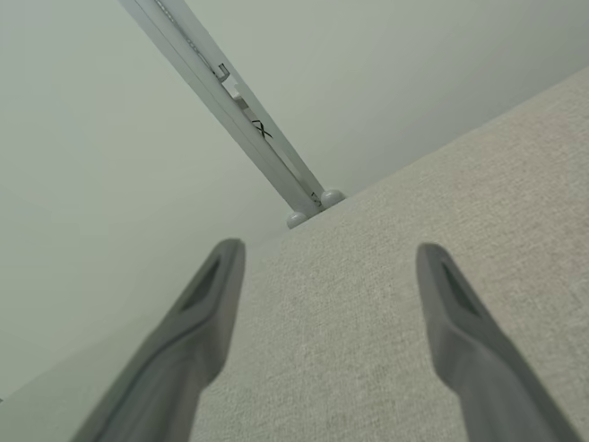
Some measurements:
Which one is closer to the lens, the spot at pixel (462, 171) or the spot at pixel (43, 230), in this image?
the spot at pixel (462, 171)
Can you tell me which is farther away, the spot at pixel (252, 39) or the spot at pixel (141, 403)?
the spot at pixel (252, 39)
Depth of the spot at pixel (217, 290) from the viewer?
0.092m
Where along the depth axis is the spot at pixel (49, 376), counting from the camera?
0.577m
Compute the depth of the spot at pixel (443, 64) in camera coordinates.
0.614m
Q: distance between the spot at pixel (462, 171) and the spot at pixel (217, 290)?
0.285m
